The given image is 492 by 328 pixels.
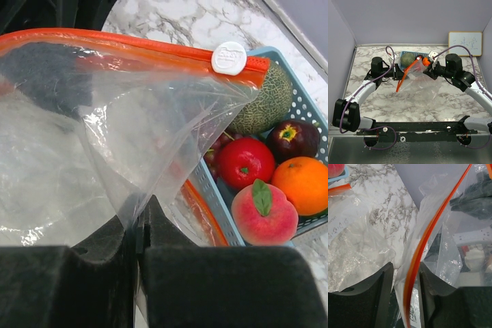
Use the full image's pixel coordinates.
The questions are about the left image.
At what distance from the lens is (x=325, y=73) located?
1.852ft

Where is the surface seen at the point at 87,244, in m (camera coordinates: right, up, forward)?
(-0.023, -0.024, 0.079)

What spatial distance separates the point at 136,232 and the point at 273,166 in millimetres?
330

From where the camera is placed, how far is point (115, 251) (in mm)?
71

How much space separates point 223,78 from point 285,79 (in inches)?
11.90

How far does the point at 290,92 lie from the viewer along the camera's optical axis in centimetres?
40.1

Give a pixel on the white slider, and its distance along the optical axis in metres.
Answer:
(229, 57), 0.129 metres

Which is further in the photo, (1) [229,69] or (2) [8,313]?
(1) [229,69]

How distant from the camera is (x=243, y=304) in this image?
0.03 metres

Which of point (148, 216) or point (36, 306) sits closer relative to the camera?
point (36, 306)

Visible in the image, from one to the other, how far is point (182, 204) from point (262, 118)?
17.9 centimetres

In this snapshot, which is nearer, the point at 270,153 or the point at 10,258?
the point at 10,258

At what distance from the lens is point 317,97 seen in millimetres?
537

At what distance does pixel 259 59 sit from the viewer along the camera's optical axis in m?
0.13

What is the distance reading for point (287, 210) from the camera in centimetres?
32.5

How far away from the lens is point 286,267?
0.03 m

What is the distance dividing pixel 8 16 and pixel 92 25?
0.205 ft

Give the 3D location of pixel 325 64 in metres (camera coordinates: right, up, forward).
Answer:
(0.336, 0.208, 0.570)
